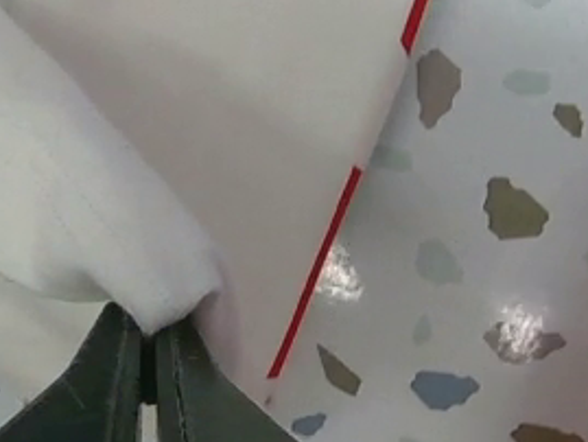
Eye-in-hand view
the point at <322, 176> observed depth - 25 cm.
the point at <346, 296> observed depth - 26 cm.
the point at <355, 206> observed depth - 26 cm.
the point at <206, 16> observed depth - 25 cm.
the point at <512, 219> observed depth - 25 cm.
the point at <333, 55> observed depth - 25 cm.
